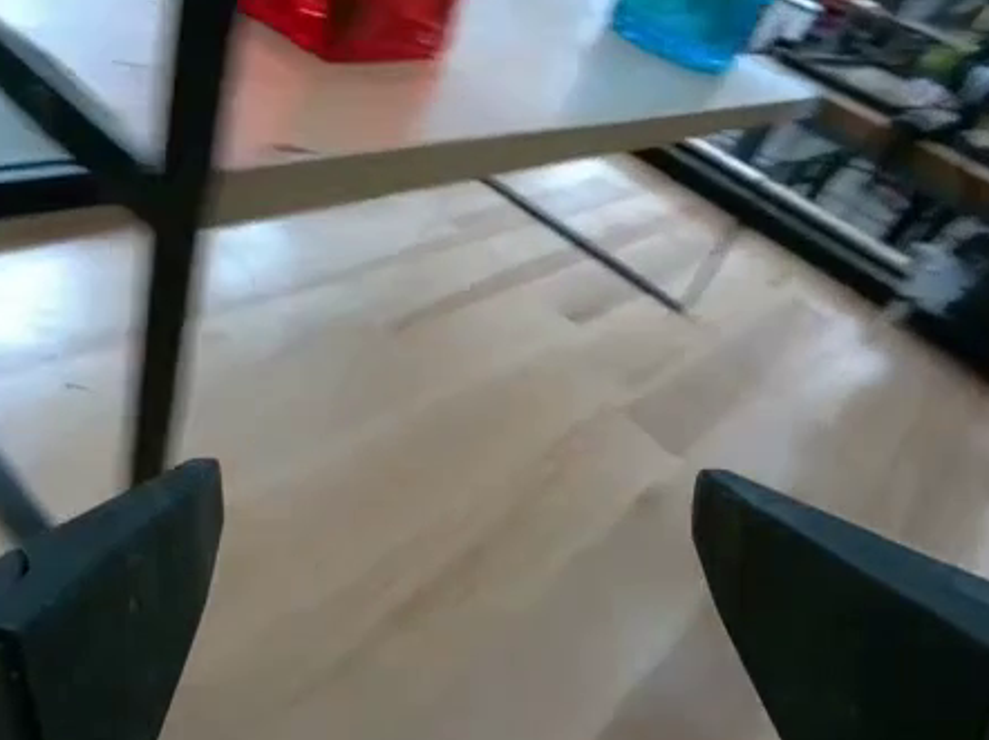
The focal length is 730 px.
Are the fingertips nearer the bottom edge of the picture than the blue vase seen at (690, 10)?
yes
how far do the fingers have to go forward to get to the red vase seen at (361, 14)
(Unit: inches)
roughly 3.7 inches
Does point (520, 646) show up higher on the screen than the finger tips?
no
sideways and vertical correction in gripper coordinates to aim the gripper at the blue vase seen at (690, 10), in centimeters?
11.4 centimeters to the right, then 9.9 centimeters up
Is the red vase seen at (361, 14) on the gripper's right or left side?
left
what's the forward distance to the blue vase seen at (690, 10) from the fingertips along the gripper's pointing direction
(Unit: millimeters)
roughly 255 millimeters
